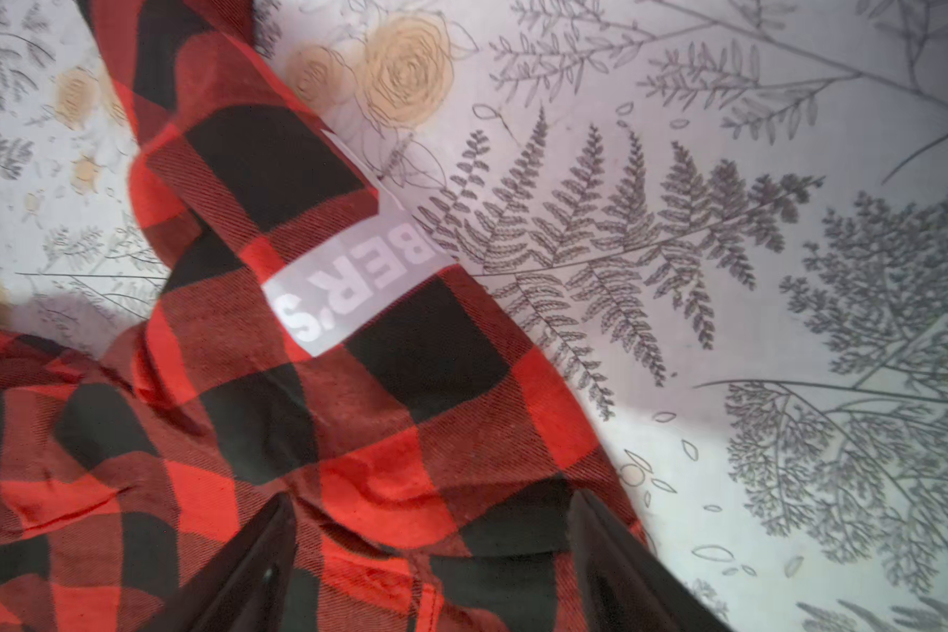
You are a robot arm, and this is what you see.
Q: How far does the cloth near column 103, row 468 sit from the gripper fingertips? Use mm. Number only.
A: 167
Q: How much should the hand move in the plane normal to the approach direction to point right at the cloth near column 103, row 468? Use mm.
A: left 150, then down 47
